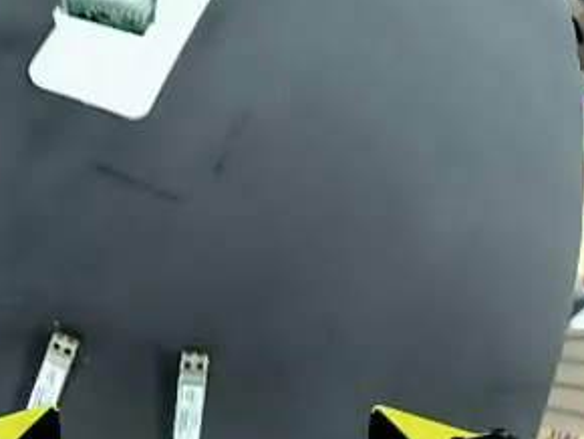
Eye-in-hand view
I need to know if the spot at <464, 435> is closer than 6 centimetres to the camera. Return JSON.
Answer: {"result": false}
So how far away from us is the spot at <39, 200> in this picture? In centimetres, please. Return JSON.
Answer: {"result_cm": 20.4}
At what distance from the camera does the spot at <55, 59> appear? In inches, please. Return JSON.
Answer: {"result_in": 8.6}
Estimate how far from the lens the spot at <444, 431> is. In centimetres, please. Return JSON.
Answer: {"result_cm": 8.4}
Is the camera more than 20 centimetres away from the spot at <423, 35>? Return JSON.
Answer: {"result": true}
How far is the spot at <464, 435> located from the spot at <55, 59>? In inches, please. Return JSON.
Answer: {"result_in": 10.7}
